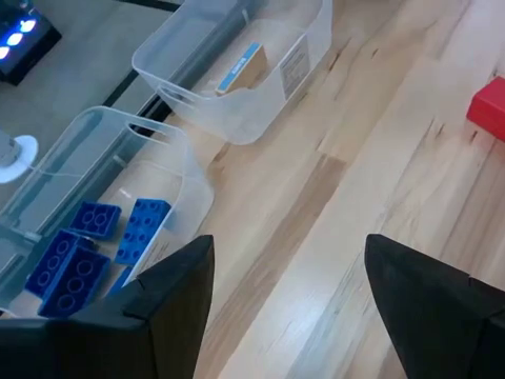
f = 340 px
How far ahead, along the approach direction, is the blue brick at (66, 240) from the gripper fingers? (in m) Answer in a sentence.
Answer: The fingertips would draw level with the blue brick at (66, 240) after a forward move of 0.202 meters.
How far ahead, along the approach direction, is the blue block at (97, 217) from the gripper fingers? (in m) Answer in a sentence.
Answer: The fingertips would draw level with the blue block at (97, 217) after a forward move of 0.207 meters.
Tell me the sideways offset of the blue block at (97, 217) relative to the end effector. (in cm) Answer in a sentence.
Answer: To line the gripper up with the blue block at (97, 217), it needs to move 16.8 centimeters left.
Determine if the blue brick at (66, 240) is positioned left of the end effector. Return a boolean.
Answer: true
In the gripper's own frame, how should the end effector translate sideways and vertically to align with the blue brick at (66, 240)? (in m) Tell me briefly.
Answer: It's 0.201 meters left and 0.104 meters down.
